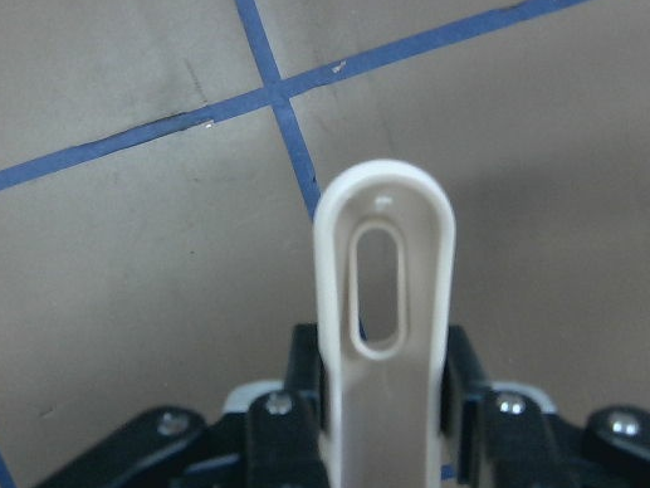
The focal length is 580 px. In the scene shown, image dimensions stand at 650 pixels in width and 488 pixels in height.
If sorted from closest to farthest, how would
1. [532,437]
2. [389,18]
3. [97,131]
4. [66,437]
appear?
[532,437] → [389,18] → [97,131] → [66,437]

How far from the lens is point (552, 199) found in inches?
11.66

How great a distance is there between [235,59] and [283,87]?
0.028 metres

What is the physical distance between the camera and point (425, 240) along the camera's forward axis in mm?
146

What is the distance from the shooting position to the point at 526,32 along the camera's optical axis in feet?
0.924

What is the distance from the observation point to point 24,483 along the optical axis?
1.128ft

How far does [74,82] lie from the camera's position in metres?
0.302

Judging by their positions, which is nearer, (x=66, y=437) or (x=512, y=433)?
(x=512, y=433)

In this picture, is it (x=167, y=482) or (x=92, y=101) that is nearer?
(x=167, y=482)

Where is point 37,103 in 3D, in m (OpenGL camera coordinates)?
(-0.151, 0.074, -0.305)

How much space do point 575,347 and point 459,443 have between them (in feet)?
0.702

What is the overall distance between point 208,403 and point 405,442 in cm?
19.2

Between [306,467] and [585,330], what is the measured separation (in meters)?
0.258

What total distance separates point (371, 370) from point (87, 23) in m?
0.241

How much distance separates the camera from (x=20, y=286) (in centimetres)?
32.4

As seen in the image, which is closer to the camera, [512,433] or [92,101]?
[512,433]

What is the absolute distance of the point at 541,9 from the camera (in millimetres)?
279

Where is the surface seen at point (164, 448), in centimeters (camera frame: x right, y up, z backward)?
(-2.7, -3.4, -9.8)

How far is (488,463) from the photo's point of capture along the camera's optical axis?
0.092 m

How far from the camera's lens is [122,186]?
310 millimetres

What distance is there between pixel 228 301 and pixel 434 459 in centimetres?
18.7

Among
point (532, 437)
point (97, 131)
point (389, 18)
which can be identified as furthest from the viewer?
point (97, 131)

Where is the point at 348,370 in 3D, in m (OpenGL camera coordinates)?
(0.006, -0.034, -0.159)
